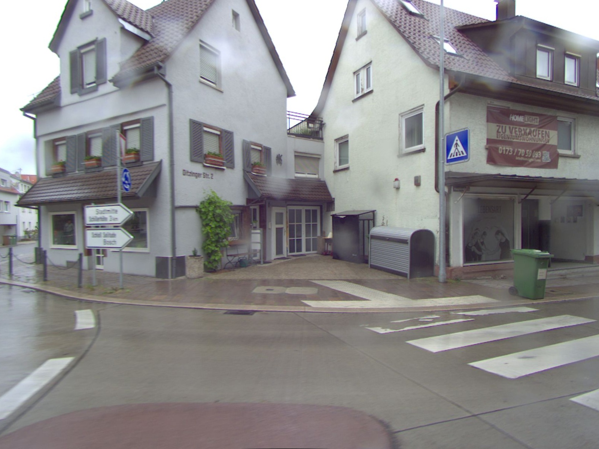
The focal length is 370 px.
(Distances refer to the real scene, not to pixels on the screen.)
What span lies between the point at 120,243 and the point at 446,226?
8.71 m

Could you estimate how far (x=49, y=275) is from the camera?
1305 centimetres

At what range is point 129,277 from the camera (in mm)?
10588

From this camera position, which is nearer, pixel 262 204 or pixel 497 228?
pixel 497 228

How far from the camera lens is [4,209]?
146ft

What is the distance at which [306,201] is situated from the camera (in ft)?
52.1

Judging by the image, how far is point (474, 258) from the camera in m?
10.4

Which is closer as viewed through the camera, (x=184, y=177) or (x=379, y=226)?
(x=184, y=177)

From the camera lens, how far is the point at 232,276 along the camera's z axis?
10.6 m

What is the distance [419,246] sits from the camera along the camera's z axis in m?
10.9

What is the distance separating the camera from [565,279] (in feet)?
37.8

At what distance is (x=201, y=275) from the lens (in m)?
10.6

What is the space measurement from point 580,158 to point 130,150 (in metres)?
15.2

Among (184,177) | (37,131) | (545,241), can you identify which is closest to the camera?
(184,177)

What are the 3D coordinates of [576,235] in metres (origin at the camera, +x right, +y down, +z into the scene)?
(10.15, 0.40, 13.83)

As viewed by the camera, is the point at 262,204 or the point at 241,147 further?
the point at 262,204

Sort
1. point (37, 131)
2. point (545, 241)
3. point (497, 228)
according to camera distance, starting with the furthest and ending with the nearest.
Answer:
1. point (37, 131)
2. point (545, 241)
3. point (497, 228)

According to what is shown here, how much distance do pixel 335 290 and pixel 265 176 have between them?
22.7ft

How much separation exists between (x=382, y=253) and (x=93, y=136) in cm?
1003

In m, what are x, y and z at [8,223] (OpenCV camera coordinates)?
(-36.07, -0.16, 44.56)

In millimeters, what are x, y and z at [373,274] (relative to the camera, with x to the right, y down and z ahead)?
(2206, 1432, 11045)

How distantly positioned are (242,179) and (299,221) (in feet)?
13.7

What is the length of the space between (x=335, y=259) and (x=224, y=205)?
4.84 meters
